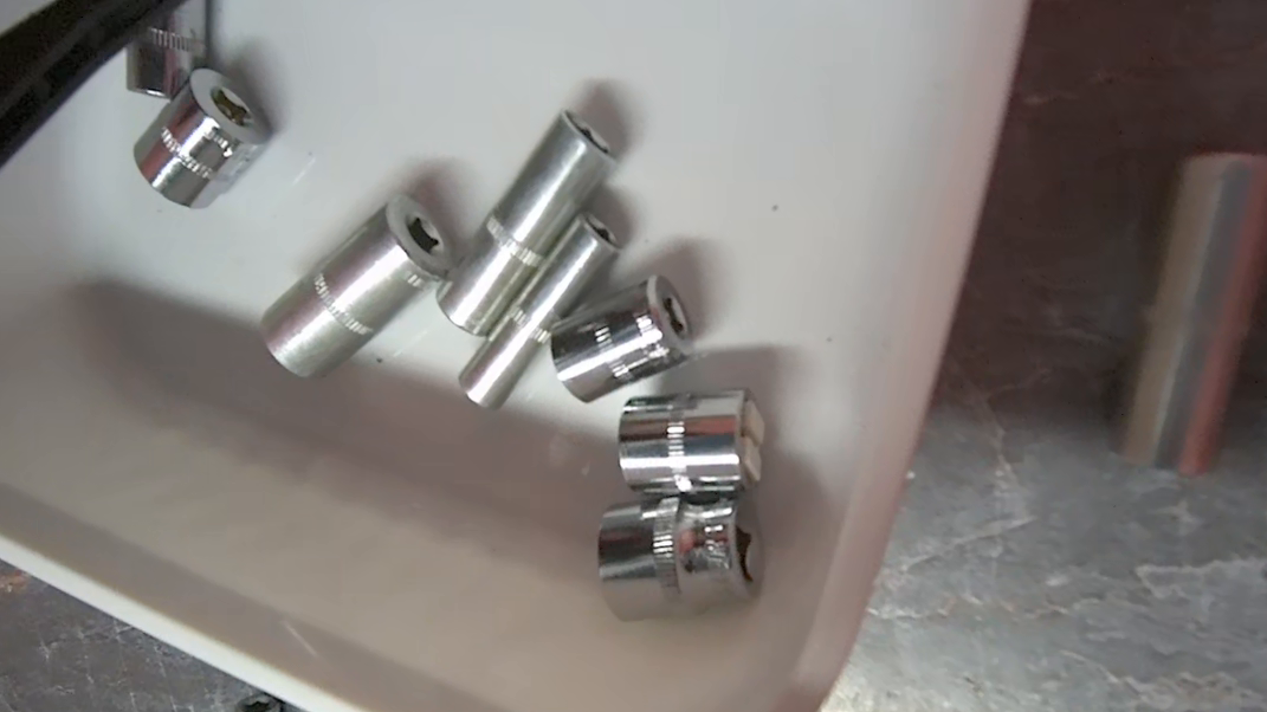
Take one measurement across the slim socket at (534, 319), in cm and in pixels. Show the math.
Physical span: about 5.0 cm
Edge pixels: (473, 402), (605, 227)
Apparent span = sqrt((605 - 473)^2 + (402 - 227)^2) = 219 px
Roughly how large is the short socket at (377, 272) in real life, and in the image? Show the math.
Physical span: about 5.3 cm
Edge pixels: (275, 358), (435, 224)
Apparent span = sqrt((435 - 275)^2 + (358 - 224)^2) = 209 px
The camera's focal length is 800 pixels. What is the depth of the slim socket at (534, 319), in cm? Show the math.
Distance = focal length * physical span / apparent span = 800 * 5.0 / 219 = 18.3 cm
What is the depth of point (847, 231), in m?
0.16
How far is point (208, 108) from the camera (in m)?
0.20
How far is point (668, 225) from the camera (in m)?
0.17
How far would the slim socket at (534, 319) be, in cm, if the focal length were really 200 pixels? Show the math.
Distance = focal length * physical span / apparent span = 200 * 5.0 / 219 = 4.6 cm
